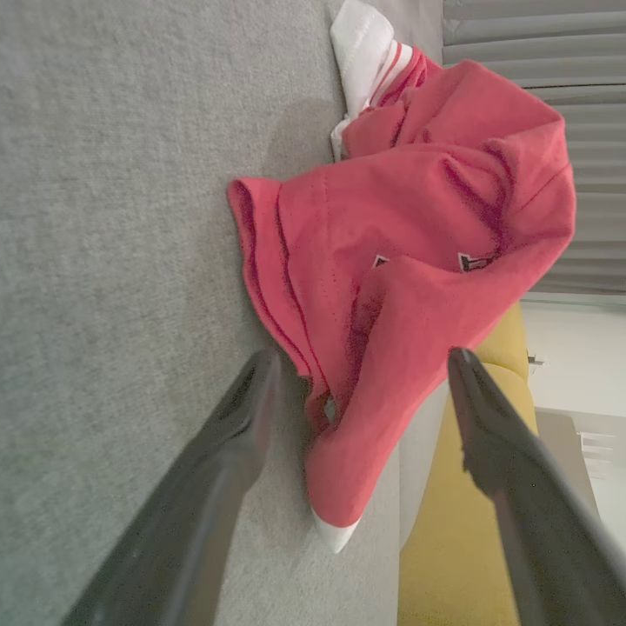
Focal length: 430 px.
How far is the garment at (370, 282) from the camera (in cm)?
14.3
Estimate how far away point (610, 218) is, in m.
3.29
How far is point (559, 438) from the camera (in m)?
1.78
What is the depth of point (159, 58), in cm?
11.1
